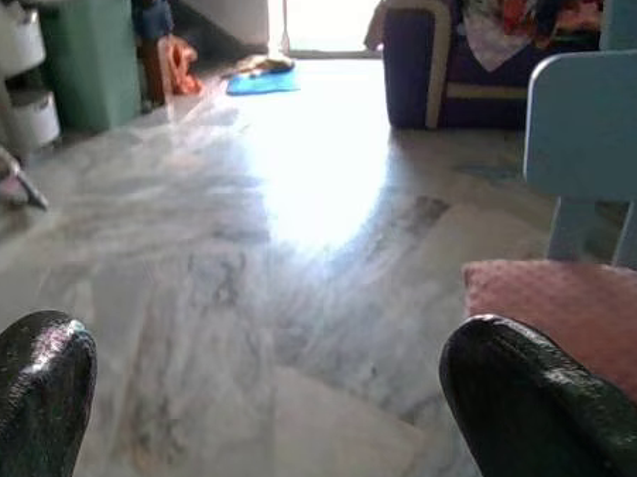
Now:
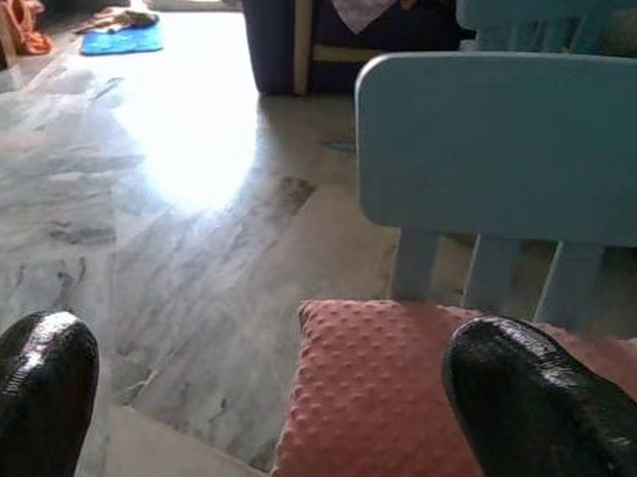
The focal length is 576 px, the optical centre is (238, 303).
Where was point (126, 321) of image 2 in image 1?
[284, 302]
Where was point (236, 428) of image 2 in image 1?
[386, 390]
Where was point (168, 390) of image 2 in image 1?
[324, 357]
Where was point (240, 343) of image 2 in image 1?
[386, 325]
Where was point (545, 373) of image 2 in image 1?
on the gripper
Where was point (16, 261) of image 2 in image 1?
[186, 253]
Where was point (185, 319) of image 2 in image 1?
[336, 304]
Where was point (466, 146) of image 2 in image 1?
[625, 126]
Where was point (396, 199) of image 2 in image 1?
[559, 172]
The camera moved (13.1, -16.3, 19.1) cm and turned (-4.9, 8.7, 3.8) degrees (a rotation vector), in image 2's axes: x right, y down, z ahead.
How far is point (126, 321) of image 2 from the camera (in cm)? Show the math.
Same point in image 1: (284, 302)
Lens distortion: small
Corrected for the turn = (284, 302) rotated by (4.9, -8.7, -3.8) degrees = (195, 252)
Shift in x = 195 - 126 = 69 px
Pixels from centre = 195 - 238 = -43 px
Depth = (focal length * move right - pixels from centre * move ahead) / shift = (576 * 13.1 - (-43) * 19.1) / 69 = (7545.6 - (-821.3)) / 69 = 8366.9 / 69 = 121.3 cm
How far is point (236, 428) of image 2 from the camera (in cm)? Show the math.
Same point in image 1: (386, 390)
Lens distortion: small
Corrected for the turn = (386, 390) rotated by (4.9, -8.7, -3.8) degrees = (298, 332)
Shift in y = 332 - 428 = -96 px
Pixels from centre = 332 - 303 = 29 px
Depth = (focal length * move down - pixels from centre * move ahead) / shift = (576 * (-16.3) - 29 * 19.1) / (-96) = (-9388.8 - 553.9) / (-96) = -9942.7 / (-96) = 103.6 cm
